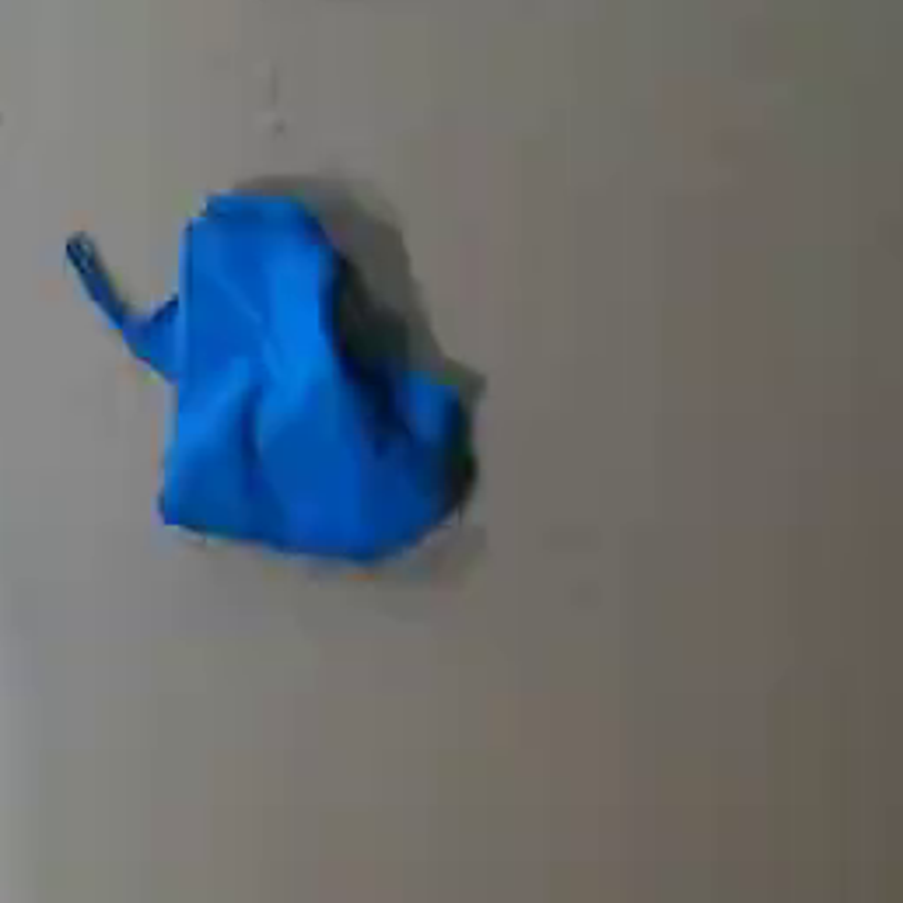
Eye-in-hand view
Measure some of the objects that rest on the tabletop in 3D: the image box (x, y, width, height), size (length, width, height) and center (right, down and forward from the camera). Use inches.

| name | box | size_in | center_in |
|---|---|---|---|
| blue cloth pouch | [66, 196, 403, 368] | [6.4, 5.1, 1.7] | [-2.8, -1.1, 22.1] |

